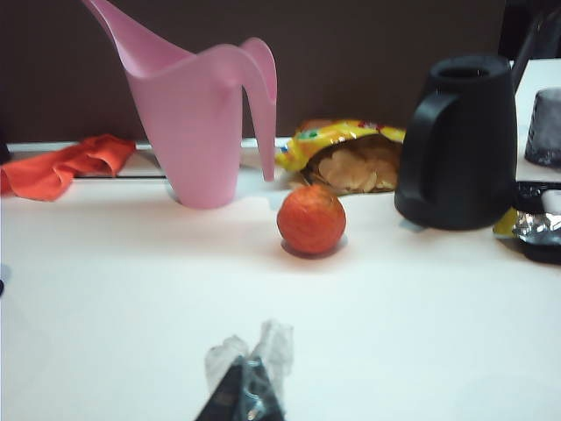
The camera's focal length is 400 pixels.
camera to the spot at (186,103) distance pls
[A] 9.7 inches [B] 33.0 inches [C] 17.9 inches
C

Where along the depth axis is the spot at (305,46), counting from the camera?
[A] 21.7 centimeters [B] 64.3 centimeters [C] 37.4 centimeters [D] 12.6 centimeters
B

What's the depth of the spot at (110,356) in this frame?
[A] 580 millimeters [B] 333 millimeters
B

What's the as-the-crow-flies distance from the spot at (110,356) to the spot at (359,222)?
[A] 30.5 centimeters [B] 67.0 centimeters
A

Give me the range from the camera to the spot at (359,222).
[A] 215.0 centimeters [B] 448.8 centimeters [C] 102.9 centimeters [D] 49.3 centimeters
D

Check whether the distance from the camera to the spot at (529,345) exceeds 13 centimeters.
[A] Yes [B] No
A

